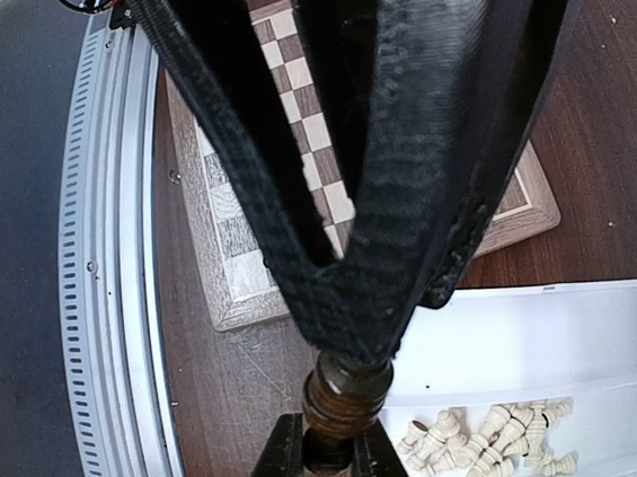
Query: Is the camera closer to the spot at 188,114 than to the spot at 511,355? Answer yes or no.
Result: No
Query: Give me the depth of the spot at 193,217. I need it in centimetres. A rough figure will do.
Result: 30 cm
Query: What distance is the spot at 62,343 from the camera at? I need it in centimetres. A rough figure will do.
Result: 33 cm
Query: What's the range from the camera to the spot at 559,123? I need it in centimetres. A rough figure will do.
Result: 29 cm
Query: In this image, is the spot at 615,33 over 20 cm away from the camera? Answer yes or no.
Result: Yes
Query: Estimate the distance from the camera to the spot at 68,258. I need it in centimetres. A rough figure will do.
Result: 34 cm
